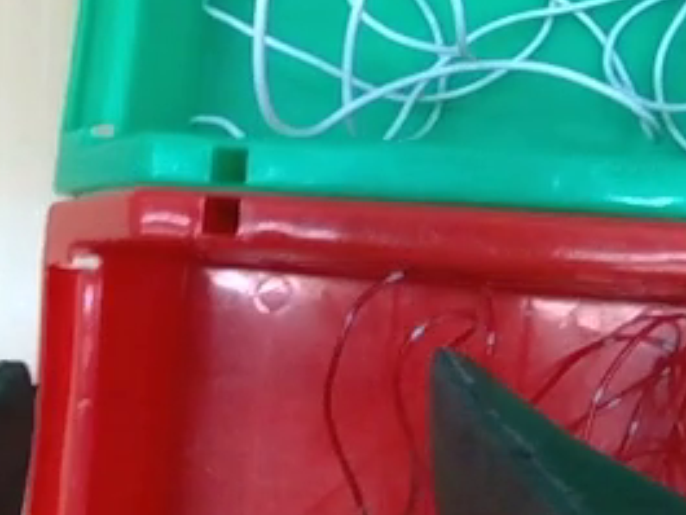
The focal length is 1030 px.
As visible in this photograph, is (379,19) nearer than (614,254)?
No

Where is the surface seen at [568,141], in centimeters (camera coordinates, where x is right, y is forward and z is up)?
(5.4, 25.3, 2.8)

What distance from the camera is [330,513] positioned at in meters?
0.254

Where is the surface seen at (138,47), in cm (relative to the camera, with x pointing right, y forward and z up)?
(-4.7, 23.1, 4.8)

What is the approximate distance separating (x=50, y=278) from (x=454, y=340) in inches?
3.81

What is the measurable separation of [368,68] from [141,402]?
101 millimetres

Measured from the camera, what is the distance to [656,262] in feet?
0.577

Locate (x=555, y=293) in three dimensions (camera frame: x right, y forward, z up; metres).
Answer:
(0.049, 0.245, -0.008)

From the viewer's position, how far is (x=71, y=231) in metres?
0.218

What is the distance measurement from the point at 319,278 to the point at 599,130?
7.7 cm

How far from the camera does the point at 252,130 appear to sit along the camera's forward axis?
263 mm

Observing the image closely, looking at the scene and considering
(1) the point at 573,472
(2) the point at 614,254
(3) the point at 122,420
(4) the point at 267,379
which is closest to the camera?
(1) the point at 573,472

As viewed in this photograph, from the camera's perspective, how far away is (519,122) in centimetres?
25.5

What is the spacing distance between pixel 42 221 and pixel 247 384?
72 millimetres

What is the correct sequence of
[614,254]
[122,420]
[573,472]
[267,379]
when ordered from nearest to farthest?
[573,472] < [614,254] < [122,420] < [267,379]

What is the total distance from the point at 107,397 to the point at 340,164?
8.3cm

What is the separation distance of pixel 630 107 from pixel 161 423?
0.137m

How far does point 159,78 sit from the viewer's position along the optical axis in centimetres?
24.3

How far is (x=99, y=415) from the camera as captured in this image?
22.7 centimetres

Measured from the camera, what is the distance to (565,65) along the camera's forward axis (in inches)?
10.00

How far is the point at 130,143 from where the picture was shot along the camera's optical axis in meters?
0.202

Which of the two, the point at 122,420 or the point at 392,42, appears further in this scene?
the point at 392,42

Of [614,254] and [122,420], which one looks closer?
[614,254]
